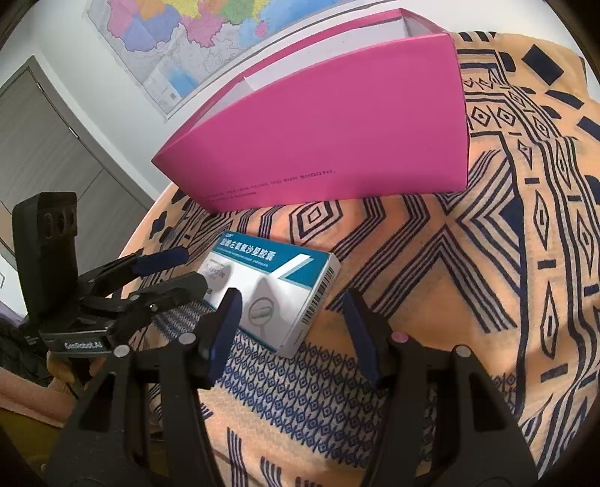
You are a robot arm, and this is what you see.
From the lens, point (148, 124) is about 0.72 m away.
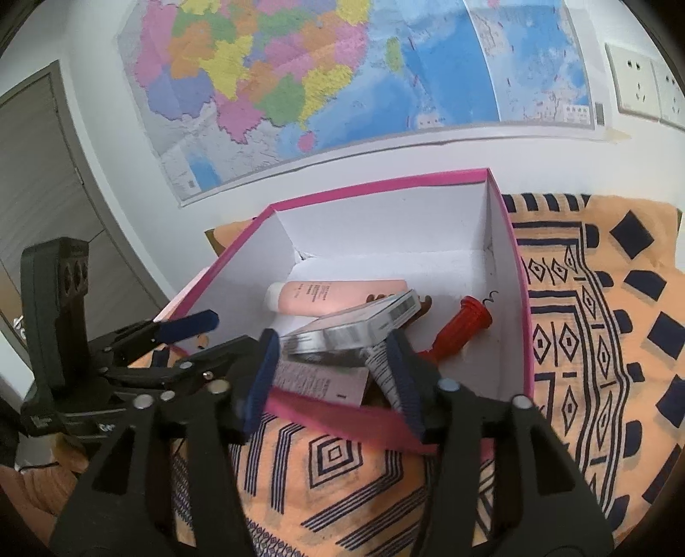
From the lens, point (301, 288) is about 0.31 m away.
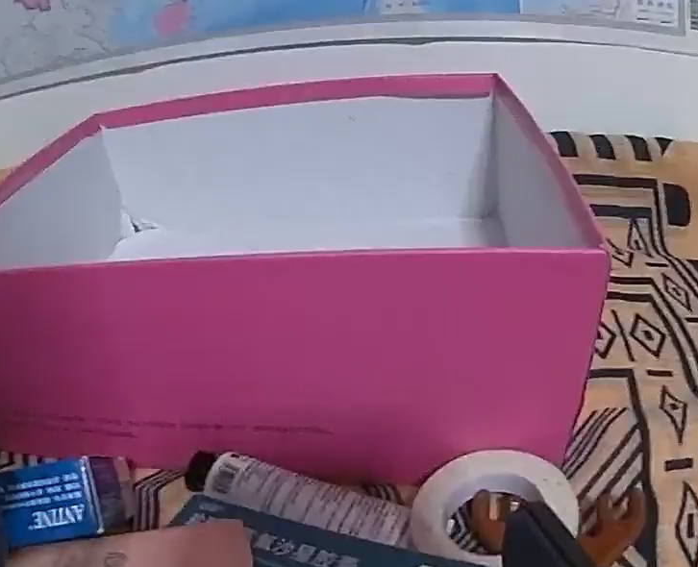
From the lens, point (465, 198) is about 0.42 m away.
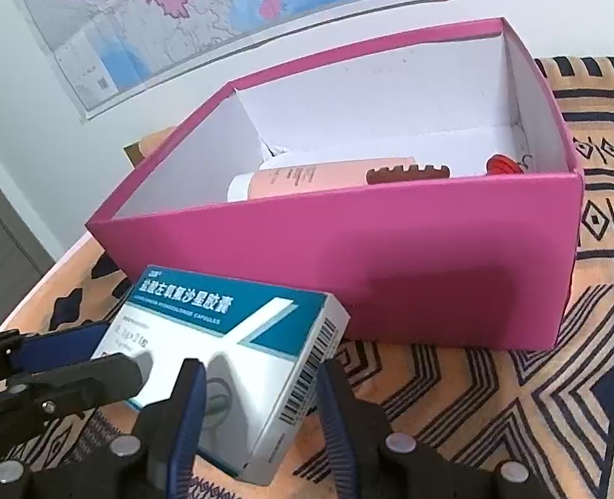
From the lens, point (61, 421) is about 0.25 m away.
